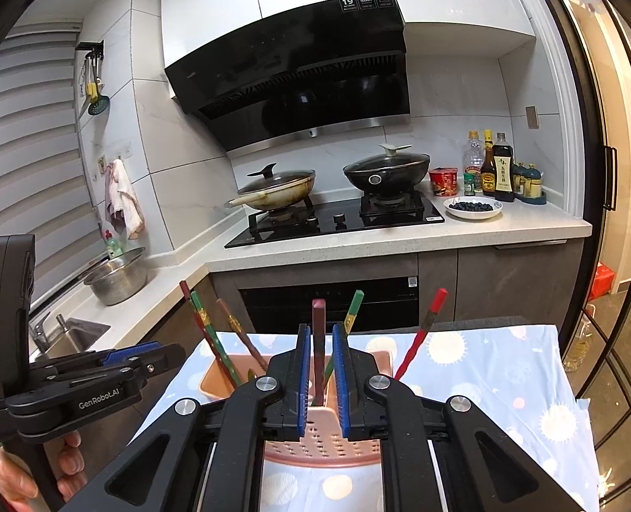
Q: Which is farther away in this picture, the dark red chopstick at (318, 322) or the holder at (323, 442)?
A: holder
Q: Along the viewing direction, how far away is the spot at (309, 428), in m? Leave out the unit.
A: 0.204
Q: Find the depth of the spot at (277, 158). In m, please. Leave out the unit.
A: 1.238
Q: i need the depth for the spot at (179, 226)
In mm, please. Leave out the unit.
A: 912
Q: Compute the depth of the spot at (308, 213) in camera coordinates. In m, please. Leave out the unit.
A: 1.075
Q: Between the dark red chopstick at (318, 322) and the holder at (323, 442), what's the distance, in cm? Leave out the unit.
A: 17.7
